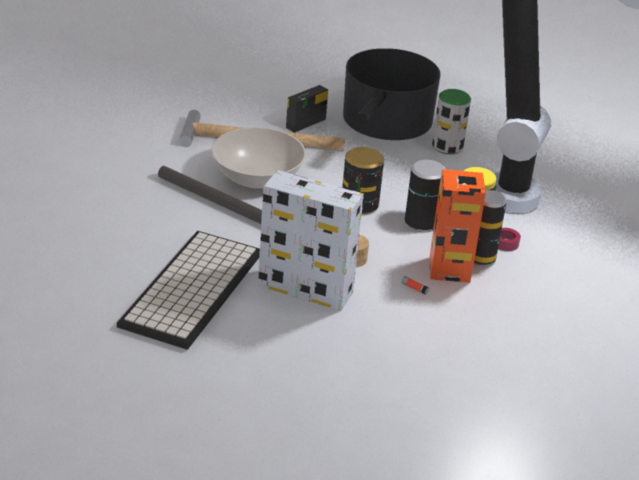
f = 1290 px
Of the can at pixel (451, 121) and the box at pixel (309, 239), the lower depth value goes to the box.
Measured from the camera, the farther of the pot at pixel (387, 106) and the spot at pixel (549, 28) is the spot at pixel (549, 28).
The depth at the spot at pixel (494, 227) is 2.30 m.
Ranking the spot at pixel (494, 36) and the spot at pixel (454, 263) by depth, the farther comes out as the spot at pixel (494, 36).
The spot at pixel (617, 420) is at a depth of 2.03 m.
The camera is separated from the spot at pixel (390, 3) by 3.27 m.
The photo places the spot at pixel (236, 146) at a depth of 2.57 m.
